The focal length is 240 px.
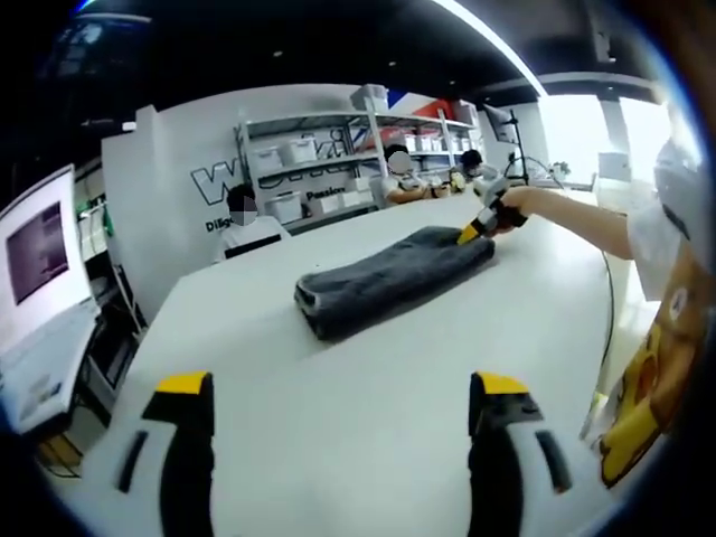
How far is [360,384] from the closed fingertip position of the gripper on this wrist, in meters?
0.11

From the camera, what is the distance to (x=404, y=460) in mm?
129

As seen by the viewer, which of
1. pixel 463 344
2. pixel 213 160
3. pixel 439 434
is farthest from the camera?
pixel 213 160

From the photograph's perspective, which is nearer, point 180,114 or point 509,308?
point 509,308

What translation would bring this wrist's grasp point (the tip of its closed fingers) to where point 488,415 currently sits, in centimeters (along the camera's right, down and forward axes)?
(5.1, 0.2, -6.2)

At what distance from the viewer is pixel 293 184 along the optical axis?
2.59 metres

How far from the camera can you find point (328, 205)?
244.8cm

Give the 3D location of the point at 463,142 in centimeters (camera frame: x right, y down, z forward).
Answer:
(229.2, -260.4, 400.7)

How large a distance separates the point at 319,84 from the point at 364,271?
348.3cm

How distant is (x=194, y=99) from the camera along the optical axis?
1780 millimetres

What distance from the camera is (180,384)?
7.6cm

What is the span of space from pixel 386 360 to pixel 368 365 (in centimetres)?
2.0

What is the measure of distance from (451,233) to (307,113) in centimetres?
247.5

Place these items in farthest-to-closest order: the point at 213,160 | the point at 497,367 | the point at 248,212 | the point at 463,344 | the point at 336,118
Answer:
the point at 336,118 → the point at 213,160 → the point at 248,212 → the point at 463,344 → the point at 497,367

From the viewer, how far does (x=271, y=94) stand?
90.75 inches

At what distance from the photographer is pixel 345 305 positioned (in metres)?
0.31

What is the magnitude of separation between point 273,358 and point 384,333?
149 millimetres

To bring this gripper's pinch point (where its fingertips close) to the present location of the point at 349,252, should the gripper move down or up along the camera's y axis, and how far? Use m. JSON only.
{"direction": "up", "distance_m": 0.098}

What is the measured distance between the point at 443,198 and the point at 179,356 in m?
1.60

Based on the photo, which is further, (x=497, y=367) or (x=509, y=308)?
(x=509, y=308)

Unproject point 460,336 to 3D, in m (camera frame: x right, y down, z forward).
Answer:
(0.126, 0.079, 0.249)

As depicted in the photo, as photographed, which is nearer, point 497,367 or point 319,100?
point 497,367

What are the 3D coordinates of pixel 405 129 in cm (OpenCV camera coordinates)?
(87.6, -232.0, 338.7)

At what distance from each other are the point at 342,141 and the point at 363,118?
0.45 m

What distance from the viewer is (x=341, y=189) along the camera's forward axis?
2.90 metres

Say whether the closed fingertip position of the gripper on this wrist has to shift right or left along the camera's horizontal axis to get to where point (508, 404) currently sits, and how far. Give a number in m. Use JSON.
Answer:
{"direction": "right", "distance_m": 0.063}

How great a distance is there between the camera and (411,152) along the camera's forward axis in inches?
126.27
